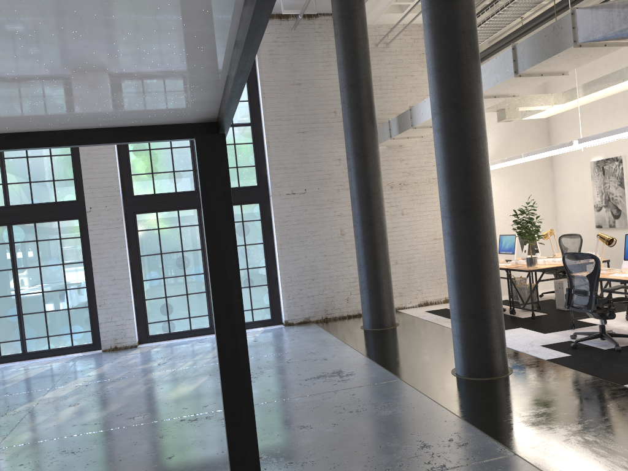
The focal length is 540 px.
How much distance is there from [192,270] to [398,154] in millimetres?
4249

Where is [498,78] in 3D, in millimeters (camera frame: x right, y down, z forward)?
(1996, -1789, 5870)

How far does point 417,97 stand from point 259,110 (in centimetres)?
291

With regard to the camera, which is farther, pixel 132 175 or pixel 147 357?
pixel 132 175

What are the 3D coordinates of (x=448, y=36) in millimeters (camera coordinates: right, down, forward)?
(1313, -2024, 5305)

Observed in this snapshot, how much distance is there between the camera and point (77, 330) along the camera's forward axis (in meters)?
9.03

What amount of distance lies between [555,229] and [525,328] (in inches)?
159

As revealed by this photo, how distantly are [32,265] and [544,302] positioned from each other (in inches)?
337

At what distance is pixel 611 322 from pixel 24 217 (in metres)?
8.92

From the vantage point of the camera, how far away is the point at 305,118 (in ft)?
31.4

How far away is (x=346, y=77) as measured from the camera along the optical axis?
328 inches

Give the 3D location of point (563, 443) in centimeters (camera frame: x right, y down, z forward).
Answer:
(173, 138, 376)

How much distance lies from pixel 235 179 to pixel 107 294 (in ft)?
9.45

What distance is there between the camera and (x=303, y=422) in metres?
4.67

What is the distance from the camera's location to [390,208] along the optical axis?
9.93m

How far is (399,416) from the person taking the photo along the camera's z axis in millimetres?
4600

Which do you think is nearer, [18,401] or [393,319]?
[18,401]

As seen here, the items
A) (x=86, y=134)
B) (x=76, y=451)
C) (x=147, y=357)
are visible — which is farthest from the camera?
(x=147, y=357)

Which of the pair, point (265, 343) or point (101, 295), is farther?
point (101, 295)

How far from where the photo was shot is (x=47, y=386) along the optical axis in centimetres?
692

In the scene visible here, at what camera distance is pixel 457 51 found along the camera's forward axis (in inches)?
208

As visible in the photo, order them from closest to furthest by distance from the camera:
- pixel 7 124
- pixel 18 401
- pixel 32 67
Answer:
pixel 32 67
pixel 7 124
pixel 18 401

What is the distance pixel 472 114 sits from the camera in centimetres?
532
